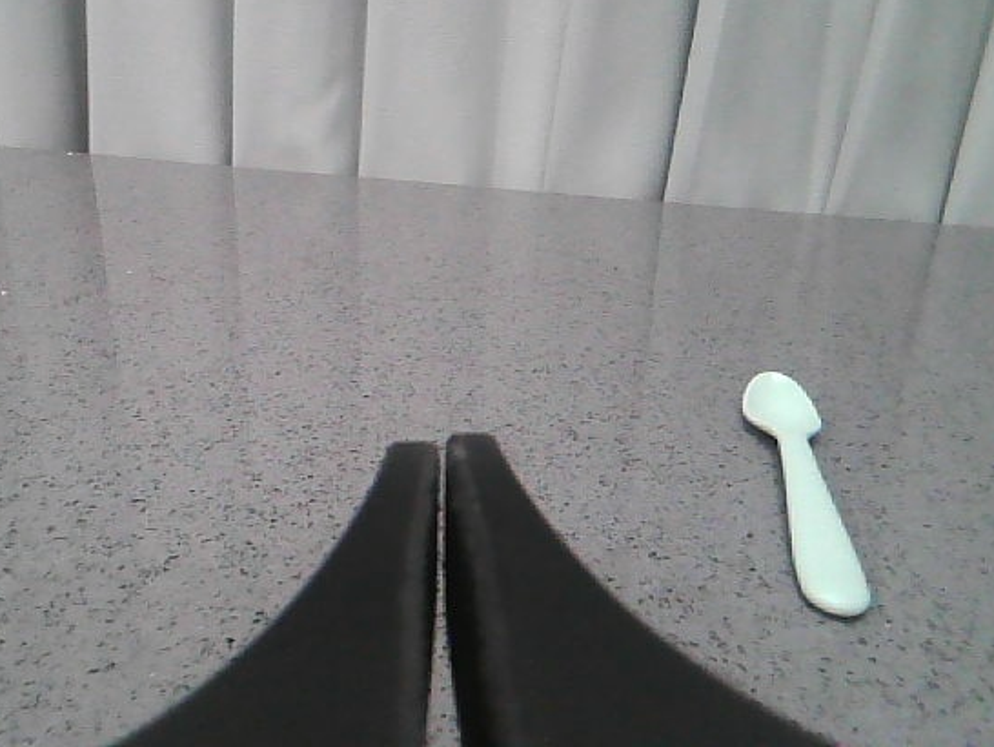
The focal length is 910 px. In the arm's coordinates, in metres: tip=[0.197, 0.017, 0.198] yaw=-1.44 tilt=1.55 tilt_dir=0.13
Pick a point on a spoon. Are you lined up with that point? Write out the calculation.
Spoon: at (803, 491)
Going straight down, the gripper lands: below the image
Gap right in the image ≈ 0.145 m
Gap up in the image ≈ 0.186 m
Image right, in the arm's axes = (cos(yaw), sin(yaw)) = (cos(-1.44), sin(-1.44)) = (0.130, -0.991)
Image up, in the arm's axes = (-sin(yaw), cos(yaw)) = (0.991, 0.130)
Move = gap right × image right + gap up × image up = 0.145 × (0.130, -0.991) + 0.186 × (0.991, 0.130) = (0.203, -0.120) m
Goal = tip + move = (0.197, 0.017) + (0.203, -0.120) = (0.400, -0.103) m
Length of the move = √(0.203² + (-0.120)²) = 0.236 m
Lined up (within 0.02 m)? 0.236 ≥ 0.02, so no
